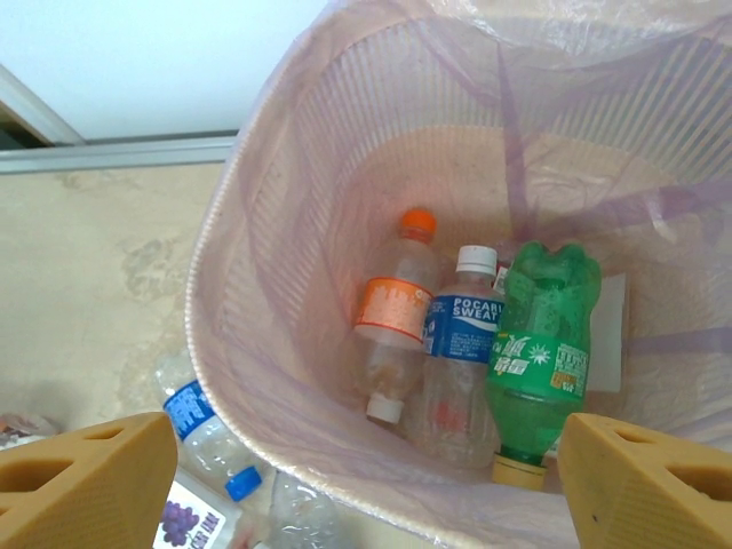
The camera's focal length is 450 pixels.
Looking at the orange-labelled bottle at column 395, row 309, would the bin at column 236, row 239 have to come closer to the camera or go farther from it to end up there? farther
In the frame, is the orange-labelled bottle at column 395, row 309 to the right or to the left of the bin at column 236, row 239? right
